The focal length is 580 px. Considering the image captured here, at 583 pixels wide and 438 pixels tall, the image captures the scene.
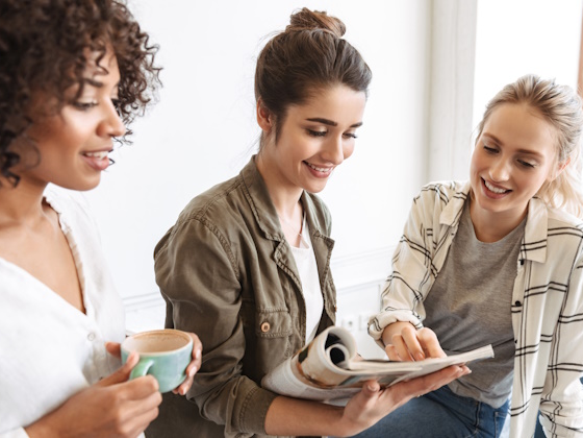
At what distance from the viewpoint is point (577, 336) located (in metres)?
1.40

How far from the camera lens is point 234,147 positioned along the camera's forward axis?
2.29m

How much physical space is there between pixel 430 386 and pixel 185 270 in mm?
502

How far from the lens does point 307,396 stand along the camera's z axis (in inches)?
44.3

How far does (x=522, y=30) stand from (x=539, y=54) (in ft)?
0.48

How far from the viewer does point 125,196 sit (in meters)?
2.06

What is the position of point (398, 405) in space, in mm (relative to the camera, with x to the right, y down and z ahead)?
(200, 348, 1086)

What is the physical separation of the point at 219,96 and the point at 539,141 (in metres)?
1.23

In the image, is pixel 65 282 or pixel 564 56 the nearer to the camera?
pixel 65 282

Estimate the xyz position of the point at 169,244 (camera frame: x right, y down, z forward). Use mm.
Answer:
(-249, 52, 1198)

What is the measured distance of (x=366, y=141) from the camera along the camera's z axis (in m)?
2.69

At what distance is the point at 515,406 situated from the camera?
4.68 feet

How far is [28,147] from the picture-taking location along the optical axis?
2.65 ft

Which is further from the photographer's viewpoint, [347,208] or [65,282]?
[347,208]

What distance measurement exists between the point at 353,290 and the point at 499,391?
1280 millimetres

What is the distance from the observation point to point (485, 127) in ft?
4.85

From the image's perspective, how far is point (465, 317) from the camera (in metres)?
1.50

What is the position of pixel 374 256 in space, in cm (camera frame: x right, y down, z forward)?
(40, 18, 282)

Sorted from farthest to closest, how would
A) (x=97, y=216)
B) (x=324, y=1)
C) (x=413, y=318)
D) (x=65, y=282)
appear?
(x=324, y=1) → (x=97, y=216) → (x=413, y=318) → (x=65, y=282)

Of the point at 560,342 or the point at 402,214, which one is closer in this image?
the point at 560,342

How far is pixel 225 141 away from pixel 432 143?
1149 millimetres

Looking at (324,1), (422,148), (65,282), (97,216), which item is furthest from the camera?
(422,148)

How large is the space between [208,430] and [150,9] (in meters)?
1.39
